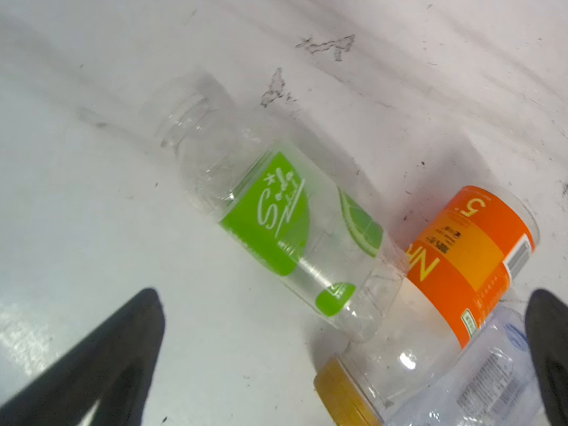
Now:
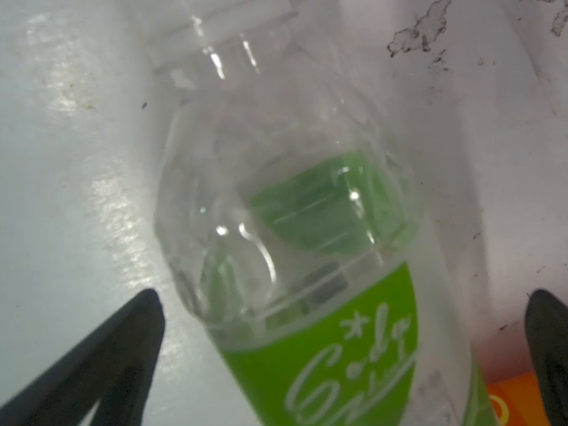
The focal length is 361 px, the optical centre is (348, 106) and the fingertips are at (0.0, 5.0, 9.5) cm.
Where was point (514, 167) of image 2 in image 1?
[357, 129]
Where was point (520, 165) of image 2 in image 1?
[359, 126]
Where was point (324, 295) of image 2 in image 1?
[253, 173]
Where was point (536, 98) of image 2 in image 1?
[347, 92]
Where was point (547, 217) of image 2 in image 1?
[390, 145]
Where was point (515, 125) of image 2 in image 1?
[344, 109]
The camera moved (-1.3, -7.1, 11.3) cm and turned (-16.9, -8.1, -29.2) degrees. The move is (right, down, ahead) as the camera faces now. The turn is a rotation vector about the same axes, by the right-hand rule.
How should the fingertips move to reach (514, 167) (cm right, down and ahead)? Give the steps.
Same point in image 1: (357, 129)
Lens distortion: small
With the camera's turn undone = (357, 129) rotated by (16.9, 8.1, 29.2) degrees = (422, 40)
Parallax in y = 40 − 167 = -127 px
Pixels from centre = 40 − 106 = -66 px
Depth = (focal length × move down − pixels from centre × move ahead) / parallax = (361 × (-7.1) − (-66) × 11.3) / (-127) = (-2563.1 − (-745.8)) / (-127) = -1817.3 / (-127) = 14.3 cm
Right of the camera = (x − centre x) × depth / focal length = (514 − 348) × 14.3 / 361 = 6.6 cm
Down from the camera = (y − centre y) × depth / focal length = (167 − 106) × 14.3 / 361 = 2.4 cm
From the fingertips = (right, down, depth) − fingertips = (6.6, 2.4, 14.3) − (0.0, 5.0, 9.5) = (6.6, -2.6, 4.8) cm
Between the fingers? no
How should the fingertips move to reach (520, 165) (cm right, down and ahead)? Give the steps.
Same point in image 1: (359, 126)
Lens distortion: small
With the camera's turn undone = (359, 126) rotated by (16.9, 8.1, 29.2) degrees = (425, 38)
Parallax in y = 38 − 165 = -127 px
Pixels from centre = 38 − 106 = -68 px
Depth = (focal length × move down − pixels from centre × move ahead) / parallax = (361 × (-7.1) − (-68) × 11.3) / (-127) = (-2563.1 − (-768.4)) / (-127) = -1794.7 / (-127) = 14.1 cm
Right of the camera ≈ 6.7 cm
Down from the camera ≈ 2.1 cm
From the fingertips = (right, down, depth) − fingertips = (6.7, 2.1, 14.1) − (0.0, 5.0, 9.5) = (6.7, -2.9, 4.6) cm
Between the fingers? no
